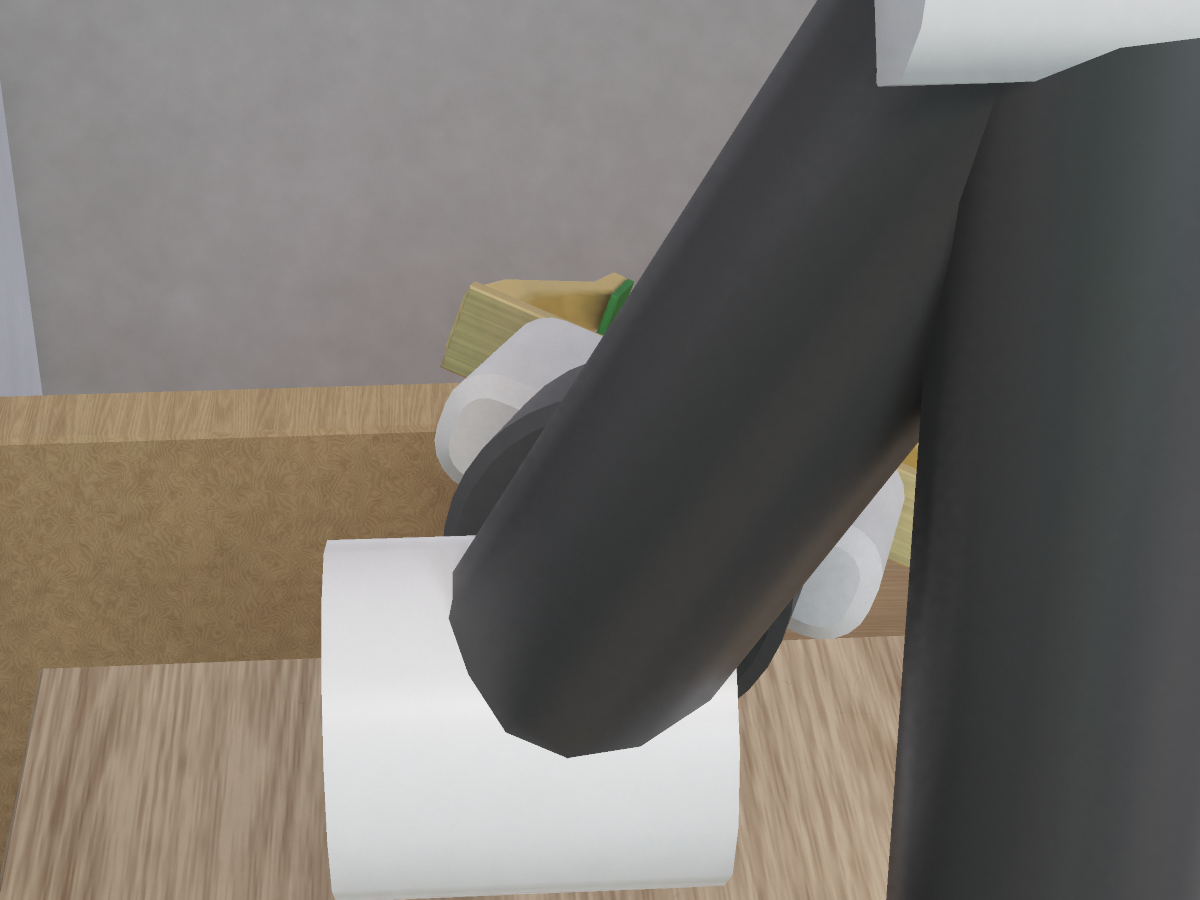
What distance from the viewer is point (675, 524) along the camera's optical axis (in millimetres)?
312

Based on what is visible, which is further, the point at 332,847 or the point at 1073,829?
the point at 332,847

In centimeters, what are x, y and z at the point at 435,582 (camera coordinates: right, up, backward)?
(-2.5, -2.0, -35.6)

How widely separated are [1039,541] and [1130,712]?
2.5cm

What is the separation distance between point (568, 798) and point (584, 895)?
597mm

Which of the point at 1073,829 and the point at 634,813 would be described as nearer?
the point at 1073,829

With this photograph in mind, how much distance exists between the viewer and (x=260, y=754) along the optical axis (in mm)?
1003

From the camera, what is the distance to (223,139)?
2457mm

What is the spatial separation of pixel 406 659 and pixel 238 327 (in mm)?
2266

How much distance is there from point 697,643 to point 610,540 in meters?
0.021

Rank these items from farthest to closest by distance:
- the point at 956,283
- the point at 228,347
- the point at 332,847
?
the point at 228,347, the point at 332,847, the point at 956,283

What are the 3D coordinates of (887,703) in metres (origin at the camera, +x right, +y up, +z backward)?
(0.126, -0.111, -1.037)

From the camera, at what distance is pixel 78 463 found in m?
1.695

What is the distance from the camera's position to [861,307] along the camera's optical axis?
283 mm

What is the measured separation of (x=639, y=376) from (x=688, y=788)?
73mm

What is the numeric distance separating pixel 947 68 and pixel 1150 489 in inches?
2.20

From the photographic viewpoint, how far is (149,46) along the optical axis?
2.401 m

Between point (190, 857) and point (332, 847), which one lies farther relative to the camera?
point (190, 857)

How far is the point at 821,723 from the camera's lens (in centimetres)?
102.5

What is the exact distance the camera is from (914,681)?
304 millimetres

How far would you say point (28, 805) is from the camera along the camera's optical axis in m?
0.974

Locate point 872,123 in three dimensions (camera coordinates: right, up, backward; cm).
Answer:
(3.1, 3.7, -27.0)

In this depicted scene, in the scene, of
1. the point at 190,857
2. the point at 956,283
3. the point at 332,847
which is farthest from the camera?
the point at 190,857
